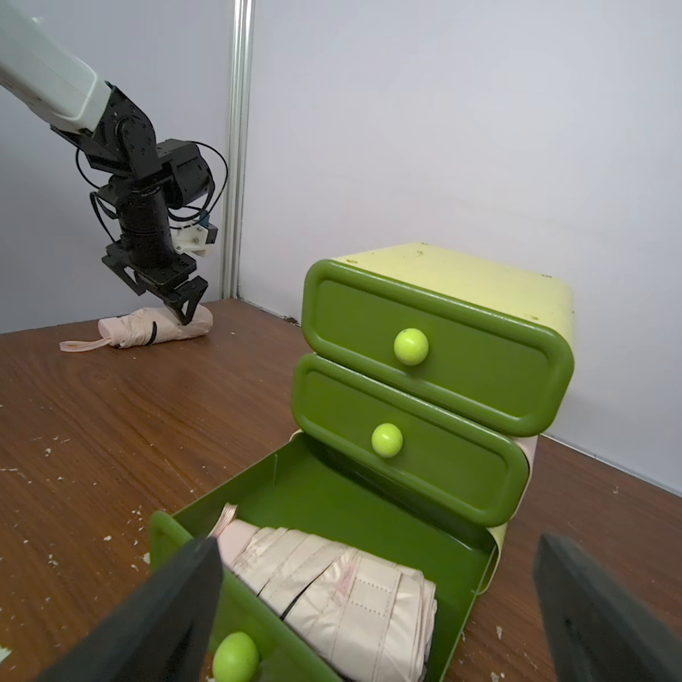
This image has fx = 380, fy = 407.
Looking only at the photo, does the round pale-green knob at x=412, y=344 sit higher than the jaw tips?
yes
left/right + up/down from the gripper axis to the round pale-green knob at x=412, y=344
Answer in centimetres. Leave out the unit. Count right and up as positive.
(3.4, -3.0)
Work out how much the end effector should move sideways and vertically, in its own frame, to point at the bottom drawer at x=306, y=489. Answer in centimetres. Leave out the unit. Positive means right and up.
(-5.4, -20.3)
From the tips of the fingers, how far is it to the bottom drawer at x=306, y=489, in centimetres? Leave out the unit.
30.1
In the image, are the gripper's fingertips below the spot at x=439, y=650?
no
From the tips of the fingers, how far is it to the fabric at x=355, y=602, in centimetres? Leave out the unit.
18.9
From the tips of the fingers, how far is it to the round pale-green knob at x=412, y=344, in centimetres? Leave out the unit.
17.5
